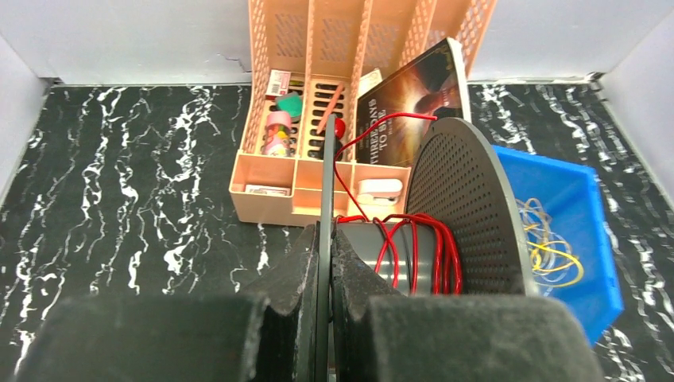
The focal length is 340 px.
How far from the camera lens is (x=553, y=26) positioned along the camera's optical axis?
0.652 meters

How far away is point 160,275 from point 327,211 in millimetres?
436

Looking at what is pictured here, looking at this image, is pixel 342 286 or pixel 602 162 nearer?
pixel 342 286

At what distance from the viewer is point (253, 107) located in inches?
21.72

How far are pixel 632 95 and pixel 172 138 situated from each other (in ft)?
3.035

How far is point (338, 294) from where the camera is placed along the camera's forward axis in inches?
3.21

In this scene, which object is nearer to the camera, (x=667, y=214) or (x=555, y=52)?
(x=667, y=214)

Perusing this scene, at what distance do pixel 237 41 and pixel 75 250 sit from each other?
42.5 centimetres

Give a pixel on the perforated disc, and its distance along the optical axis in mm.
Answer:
(469, 207), 148 mm

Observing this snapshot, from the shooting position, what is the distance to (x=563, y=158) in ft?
2.097

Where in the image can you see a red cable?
(413, 255)

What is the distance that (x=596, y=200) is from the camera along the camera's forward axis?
18.12 inches

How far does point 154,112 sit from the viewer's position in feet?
2.016

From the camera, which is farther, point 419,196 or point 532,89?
point 532,89

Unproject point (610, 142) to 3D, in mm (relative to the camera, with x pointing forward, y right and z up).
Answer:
(671, 552, 102)

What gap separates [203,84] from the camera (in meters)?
0.667

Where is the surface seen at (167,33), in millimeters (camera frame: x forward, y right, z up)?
(589, -283, 277)

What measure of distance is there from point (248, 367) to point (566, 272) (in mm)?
553

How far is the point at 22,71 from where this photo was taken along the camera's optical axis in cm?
60.0
